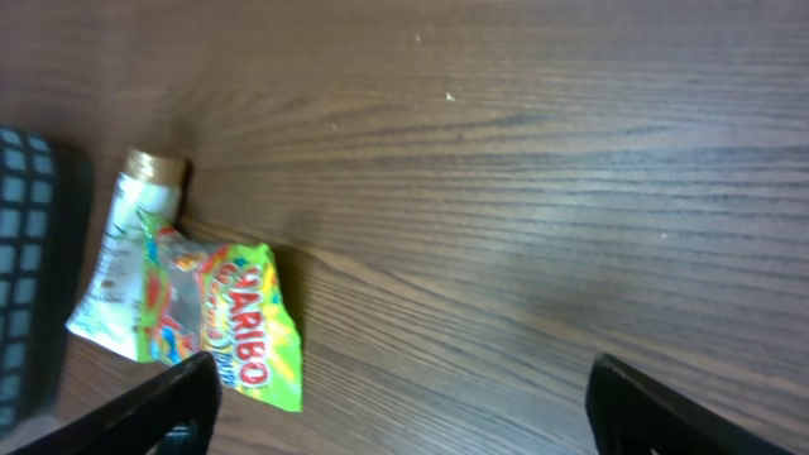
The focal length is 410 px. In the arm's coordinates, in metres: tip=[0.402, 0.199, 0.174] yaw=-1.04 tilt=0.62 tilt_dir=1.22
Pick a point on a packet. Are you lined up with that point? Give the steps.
Packet: pixel (215, 311)
Spot straight below the gripper: (521, 292)
Offset right in the image ≈ -0.218 m
Offset up in the image ≈ -0.023 m
Image right, in the arm's axes = (cos(yaw), sin(yaw)) = (cos(-1.04), sin(-1.04)) = (0.506, -0.862)
Image up, in the arm's axes = (-sin(yaw), cos(yaw)) = (0.862, 0.506)
Move = offset right * image right + offset up * image up = -0.218 * (0.506, -0.862) + (-0.023) * (0.862, 0.506) = (-0.130, 0.176) m
Target = tip + move = (0.402, 0.199) + (-0.130, 0.176) = (0.272, 0.375) m
Length of the move = sqrt((-0.130)^2 + 0.176^2) = 0.219 m
Lined up (within 0.02 m)? 0.219 >= 0.02, so no
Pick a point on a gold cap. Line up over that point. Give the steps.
Gold cap: pixel (156, 169)
Spot straight below the gripper: (521, 292)
Offset right in the image ≈ -0.309 m
Offset up in the image ≈ 0.093 m
Image right, in the arm's axes = (cos(yaw), sin(yaw)) = (cos(-1.04), sin(-1.04)) = (0.506, -0.862)
Image up, in the arm's axes = (-sin(yaw), cos(yaw)) = (0.862, 0.506)
Move = offset right * image right + offset up * image up = -0.309 * (0.506, -0.862) + 0.093 * (0.862, 0.506) = (-0.076, 0.313) m
Target = tip + move = (0.402, 0.199) + (-0.076, 0.313) = (0.326, 0.512) m
Length of the move = sqrt((-0.076)^2 + 0.313^2) = 0.322 m
Lined up to begin with (within 0.02 m)? 0.322 >= 0.02, so no
